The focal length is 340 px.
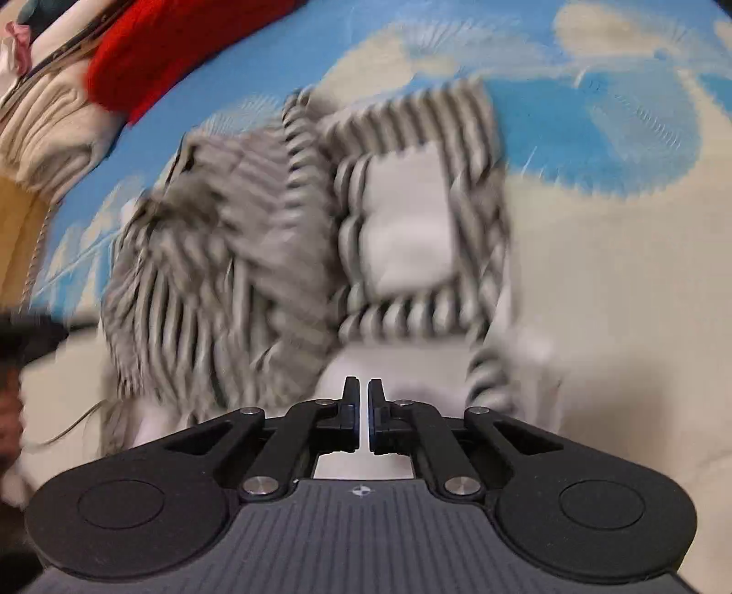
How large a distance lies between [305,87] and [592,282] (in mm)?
397

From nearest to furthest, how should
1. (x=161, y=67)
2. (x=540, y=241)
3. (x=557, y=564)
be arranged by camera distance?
(x=557, y=564)
(x=540, y=241)
(x=161, y=67)

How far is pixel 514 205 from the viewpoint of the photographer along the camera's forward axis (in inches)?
9.00

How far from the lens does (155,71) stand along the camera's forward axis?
1.773ft

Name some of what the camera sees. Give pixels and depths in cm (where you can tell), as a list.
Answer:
- beige ribbed cloth [51, 132]
- folded red cloth [183, 45]: 50.0 cm

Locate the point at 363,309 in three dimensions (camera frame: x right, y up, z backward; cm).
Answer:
(-0.1, -0.1, -22.5)

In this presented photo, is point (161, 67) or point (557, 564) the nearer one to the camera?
point (557, 564)

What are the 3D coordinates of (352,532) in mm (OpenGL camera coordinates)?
(-2, -36, -46)

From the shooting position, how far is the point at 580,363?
184 millimetres

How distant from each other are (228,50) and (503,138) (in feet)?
2.165

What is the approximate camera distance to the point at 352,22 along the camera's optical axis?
392 millimetres

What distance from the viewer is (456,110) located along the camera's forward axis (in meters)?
0.228

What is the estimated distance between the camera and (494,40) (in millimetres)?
279

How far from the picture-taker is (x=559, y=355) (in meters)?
0.191

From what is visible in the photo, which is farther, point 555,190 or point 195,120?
point 195,120

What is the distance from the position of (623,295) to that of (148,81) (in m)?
0.945

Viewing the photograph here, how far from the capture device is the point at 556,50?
0.805ft

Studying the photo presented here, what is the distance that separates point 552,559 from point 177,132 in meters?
0.688
